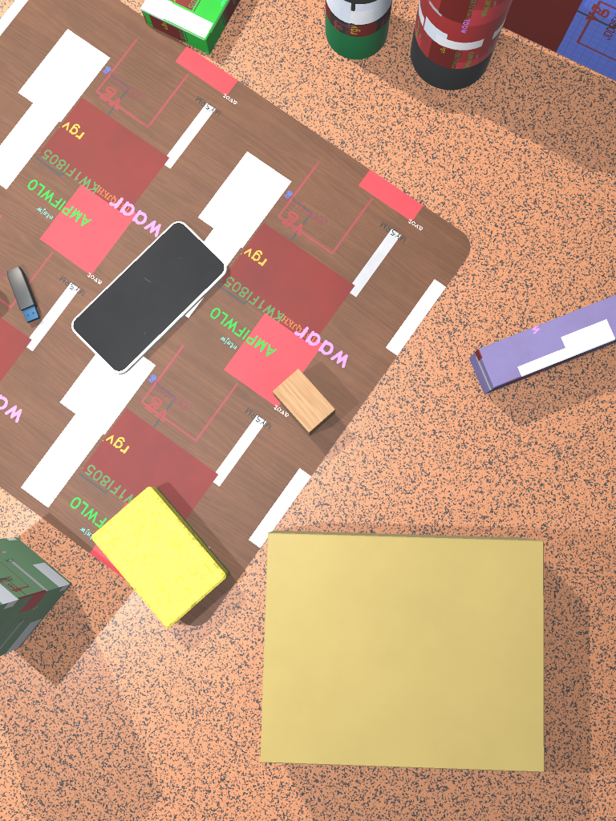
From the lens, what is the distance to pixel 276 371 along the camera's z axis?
0.79 metres

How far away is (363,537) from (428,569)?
0.188 ft

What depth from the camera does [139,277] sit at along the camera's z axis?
2.589 feet

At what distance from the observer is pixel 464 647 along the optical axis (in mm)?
678

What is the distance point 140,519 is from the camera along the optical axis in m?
0.74

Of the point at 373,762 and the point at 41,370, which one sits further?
the point at 41,370

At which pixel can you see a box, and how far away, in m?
(403, 651), 0.678 m

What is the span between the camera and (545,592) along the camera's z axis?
76.0 cm

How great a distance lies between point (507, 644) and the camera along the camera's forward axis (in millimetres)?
677

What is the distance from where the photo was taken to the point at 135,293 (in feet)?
2.58

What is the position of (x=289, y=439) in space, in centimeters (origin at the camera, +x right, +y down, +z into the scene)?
(-1.6, 2.7, 77.8)

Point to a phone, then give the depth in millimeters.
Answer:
[149,297], 787 millimeters

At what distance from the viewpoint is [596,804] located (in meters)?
0.74

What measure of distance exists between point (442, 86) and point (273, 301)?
10.17 inches

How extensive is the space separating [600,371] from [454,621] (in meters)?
0.27

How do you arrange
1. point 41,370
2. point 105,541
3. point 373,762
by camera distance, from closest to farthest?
point 373,762, point 105,541, point 41,370

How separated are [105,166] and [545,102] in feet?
1.37

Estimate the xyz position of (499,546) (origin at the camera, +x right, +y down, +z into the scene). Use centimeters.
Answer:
(15.3, 10.9, 68.6)

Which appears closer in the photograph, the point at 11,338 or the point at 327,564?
the point at 327,564
